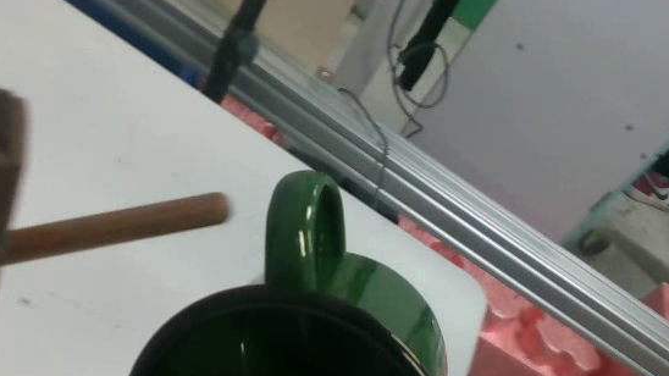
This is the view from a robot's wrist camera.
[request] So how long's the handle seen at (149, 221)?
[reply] 2.3 inches
